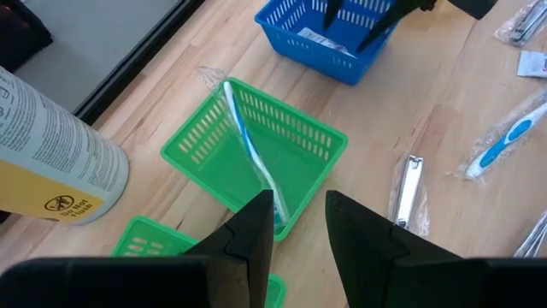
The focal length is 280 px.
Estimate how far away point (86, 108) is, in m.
0.370
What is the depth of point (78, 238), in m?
0.309
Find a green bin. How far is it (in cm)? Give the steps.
Location: (320, 133)
Endpoints: (219, 200), (284, 102)
Apparent size = sqrt((284 - 219)^2 + (200 - 102)^2) = 118 px
True size: about 11.3 cm
Distance = focal length * true size / apparent size = 280 * 11.3 / 118 = 26.8 cm
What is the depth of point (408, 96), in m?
0.323
